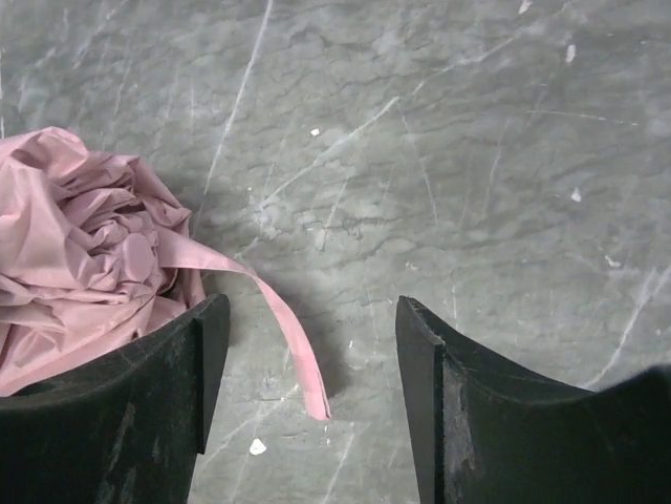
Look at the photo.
- For reaching the pink strap @ [291, 337], does the umbrella @ [56, 252] go up or down in the picture?
A. down B. up
- A
- To bring the umbrella @ [56, 252] into line with the stationary gripper, toward which side of the picture should it be moved?
A. right B. left
- A
- Seen in this image, does the gripper lie left or right of the pink strap @ [291, 337]?
A. right B. left
- A
